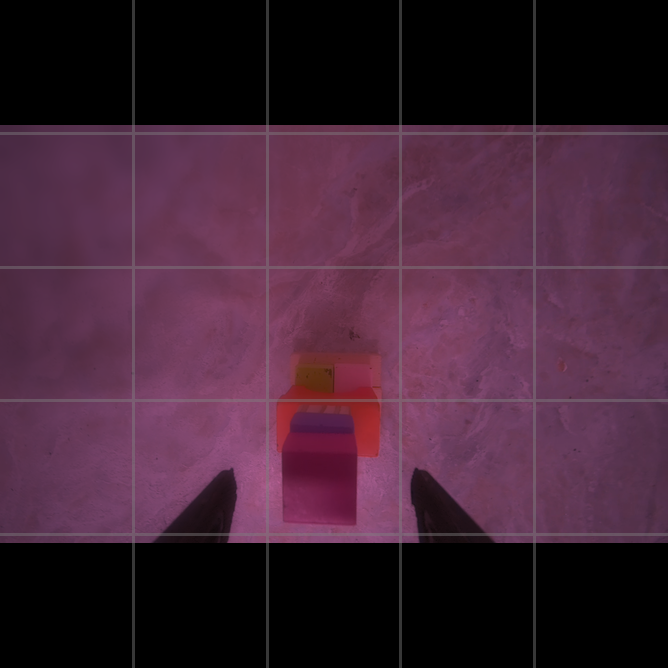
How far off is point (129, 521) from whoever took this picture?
around 0.235 meters

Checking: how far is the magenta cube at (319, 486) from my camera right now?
around 0.098 meters

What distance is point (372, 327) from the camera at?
around 0.203 meters

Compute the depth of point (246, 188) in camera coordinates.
around 0.199 meters

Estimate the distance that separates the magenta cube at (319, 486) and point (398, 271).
around 0.165 meters

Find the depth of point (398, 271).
around 0.197 meters

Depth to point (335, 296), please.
around 0.202 meters

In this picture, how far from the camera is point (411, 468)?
around 0.212 meters

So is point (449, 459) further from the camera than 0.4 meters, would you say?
no

